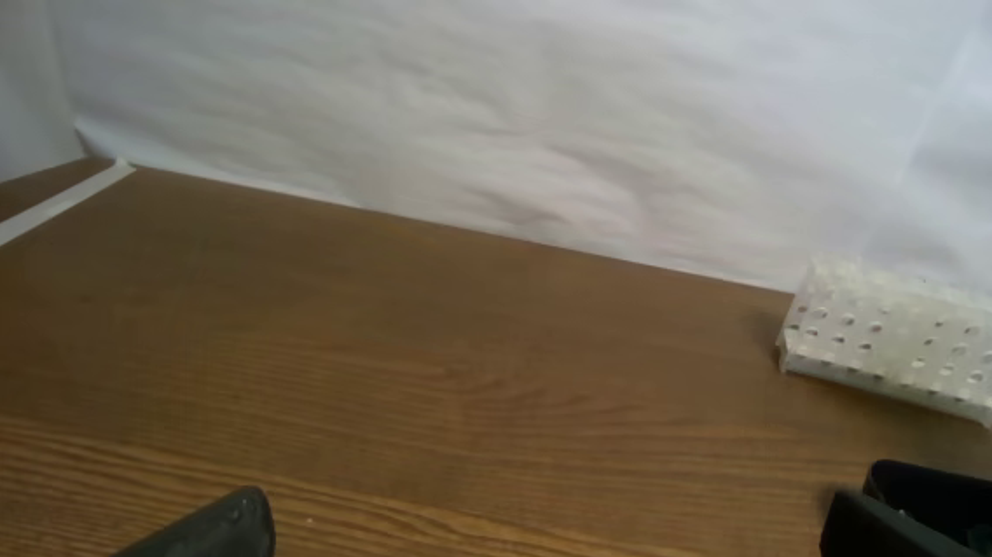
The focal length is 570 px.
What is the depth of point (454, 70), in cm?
55.8
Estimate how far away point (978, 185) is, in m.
0.565
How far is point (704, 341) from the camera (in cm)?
51.5
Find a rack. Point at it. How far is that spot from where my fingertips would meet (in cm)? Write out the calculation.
Where the fingertips would meet: pixel (544, 525), depth ~ 9.6 cm
Rack: pixel (905, 341), depth ~ 45.2 cm
Forward = object depth - fingertip depth = 45.2 - 9.6 = 35.6 cm
Right of the fingertips ~ 29.2 cm
Down from the fingertips ~ -1.5 cm
Total distance = sqrt(forward**2 + right**2 + down**2) = sqrt(35.6**2 + 29.2**2 + (-1.5)**2) = 46.1 cm
